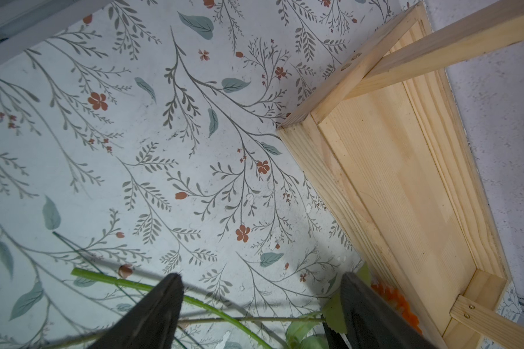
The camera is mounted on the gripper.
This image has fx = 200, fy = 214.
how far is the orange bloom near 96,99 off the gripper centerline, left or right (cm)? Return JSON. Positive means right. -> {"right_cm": -14.4}
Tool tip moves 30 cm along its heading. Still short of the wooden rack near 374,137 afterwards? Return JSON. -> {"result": false}
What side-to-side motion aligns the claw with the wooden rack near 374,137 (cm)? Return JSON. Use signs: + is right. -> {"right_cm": 15.8}
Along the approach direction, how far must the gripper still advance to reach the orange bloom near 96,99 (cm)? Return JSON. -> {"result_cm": 11.2}
